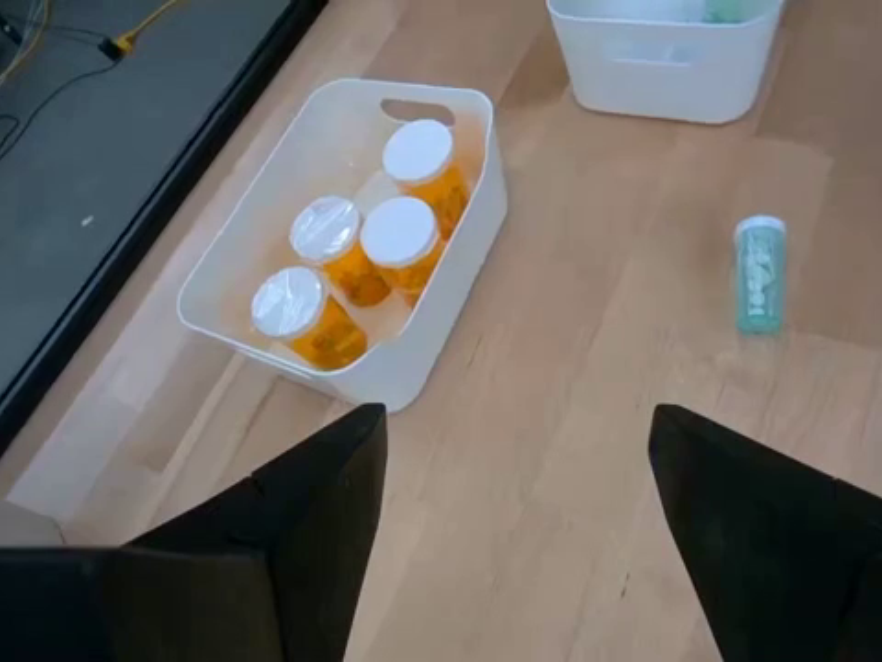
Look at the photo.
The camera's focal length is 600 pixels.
Estimate the distance from the camera to the small teal bottle at pixel x=759, y=236. Use a full sentence.
The scene depth at the small teal bottle at pixel x=759, y=236 is 333 mm.
How long is the small teal bottle at pixel x=759, y=236? Use a full sentence.
Based on the photo, the length of the small teal bottle at pixel x=759, y=236 is estimated at 67 mm.
